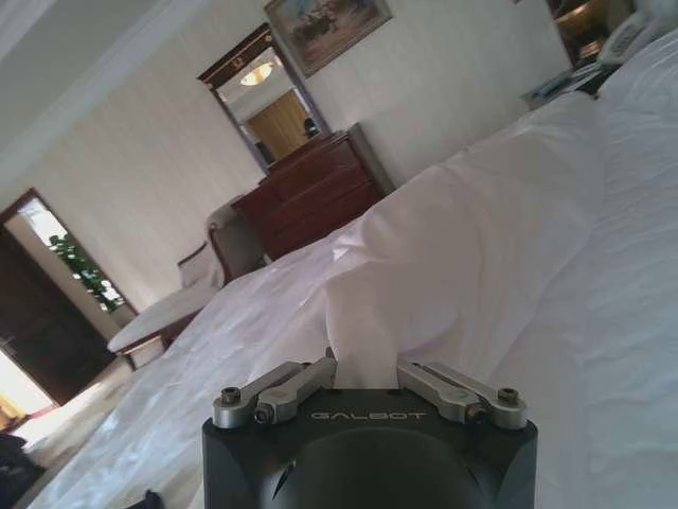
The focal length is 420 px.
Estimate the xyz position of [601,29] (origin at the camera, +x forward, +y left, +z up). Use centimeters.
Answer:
(174.7, -113.3, 97.2)

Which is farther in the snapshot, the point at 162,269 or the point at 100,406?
the point at 162,269

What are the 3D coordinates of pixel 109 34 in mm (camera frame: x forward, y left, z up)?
(3197, 1748, 1739)

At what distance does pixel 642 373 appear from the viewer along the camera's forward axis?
14.65 inches

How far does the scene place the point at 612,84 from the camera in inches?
49.08

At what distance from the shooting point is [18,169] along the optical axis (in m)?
4.143

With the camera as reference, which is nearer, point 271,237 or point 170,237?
point 271,237

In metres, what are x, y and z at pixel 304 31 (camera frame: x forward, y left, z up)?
(3.133, 0.226, 1.721)

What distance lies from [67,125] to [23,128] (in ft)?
1.228

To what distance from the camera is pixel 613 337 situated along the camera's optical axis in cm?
42.6

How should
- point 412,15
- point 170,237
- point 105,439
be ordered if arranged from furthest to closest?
point 170,237
point 412,15
point 105,439

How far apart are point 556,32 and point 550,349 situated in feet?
10.263

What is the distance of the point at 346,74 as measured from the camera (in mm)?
3212

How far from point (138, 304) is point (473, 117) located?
387.7 centimetres

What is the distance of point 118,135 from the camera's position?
3787 mm

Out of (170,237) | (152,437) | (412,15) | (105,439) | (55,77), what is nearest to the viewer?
(152,437)

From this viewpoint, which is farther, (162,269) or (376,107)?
(162,269)

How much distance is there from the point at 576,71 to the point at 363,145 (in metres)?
1.611

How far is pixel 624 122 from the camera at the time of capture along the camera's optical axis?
43.92 inches

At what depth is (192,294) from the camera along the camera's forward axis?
3.774m

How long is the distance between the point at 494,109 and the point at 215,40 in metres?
2.247

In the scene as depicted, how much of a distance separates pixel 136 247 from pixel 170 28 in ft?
6.948

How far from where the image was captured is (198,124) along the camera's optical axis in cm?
361.0
